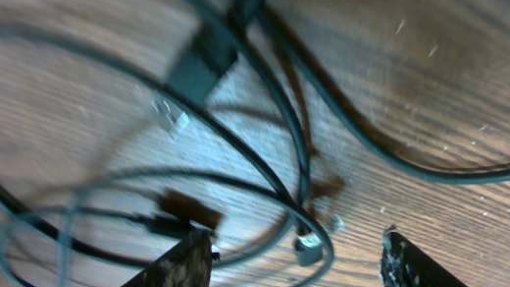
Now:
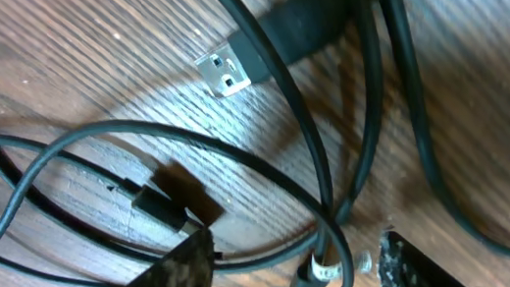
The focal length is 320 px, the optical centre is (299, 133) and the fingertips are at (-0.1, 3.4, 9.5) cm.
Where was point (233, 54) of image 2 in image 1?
[165, 97]
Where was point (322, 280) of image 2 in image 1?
[311, 247]
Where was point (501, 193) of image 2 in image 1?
[428, 133]
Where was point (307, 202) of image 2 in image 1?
[268, 195]
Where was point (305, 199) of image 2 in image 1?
[265, 192]
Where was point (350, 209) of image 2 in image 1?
[313, 184]
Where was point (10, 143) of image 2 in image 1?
[44, 212]
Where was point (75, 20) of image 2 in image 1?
[47, 107]
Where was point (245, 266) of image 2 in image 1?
[256, 253]
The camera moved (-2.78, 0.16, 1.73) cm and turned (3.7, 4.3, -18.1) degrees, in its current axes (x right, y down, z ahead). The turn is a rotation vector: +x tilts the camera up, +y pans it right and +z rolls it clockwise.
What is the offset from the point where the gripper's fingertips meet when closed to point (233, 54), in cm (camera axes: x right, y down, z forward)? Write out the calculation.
In image 1: (165, 97)
Lens distortion: small
Without the rotation = (165, 97) rotated by (-3.7, -4.3, 18.1) degrees = (153, 72)
Parallax in x = 153 - 233 = -80 px
Pixels from centre = 153 - 299 = -146 px
Depth = (focal length * move right - pixels from centre * move ahead) / parallax = (320 * (-2.78) - (-146) * 1.73) / (-80) = (-889.6 - (-252.58)) / (-80) = -637.02 / (-80) = 8.0 cm
Right of the camera = (x - centre x) * depth / focal length = (233 - 299) * 8.0 / 320 = -1.6 cm
Down from the camera = (y - centre y) * depth / focal length = (54 - 133) * 8.0 / 320 = -2.0 cm
Offset = (right, down, depth) - fingertips = (-1.6, -2.0, 8.0) - (-0.1, 3.4, 9.5) = (-1.5, -5.4, -1.5) cm
Between the fingers? no
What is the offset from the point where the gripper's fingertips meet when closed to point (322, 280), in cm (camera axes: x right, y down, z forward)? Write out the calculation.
In image 1: (311, 247)
Lens distortion: small
Without the rotation = (311, 247) rotated by (-3.7, -4.3, 18.1) degrees = (247, 265)
Parallax in x = 247 - 322 = -75 px
Pixels from centre = 247 - 299 = -52 px
Depth = (focal length * move right - pixels from centre * move ahead) / parallax = (320 * (-2.78) - (-52) * 1.73) / (-75) = (-889.6 - (-89.96)) / (-75) = -799.64 / (-75) = 10.7 cm
Right of the camera = (x - centre x) * depth / focal length = (322 - 299) * 10.7 / 320 = 0.8 cm
Down from the camera = (y - centre y) * depth / focal length = (280 - 133) * 10.7 / 320 = 4.9 cm
Offset = (right, down, depth) - fingertips = (0.8, 4.9, 10.7) - (-0.1, 3.4, 9.5) = (0.9, 1.5, 1.2) cm
Between the fingers? no
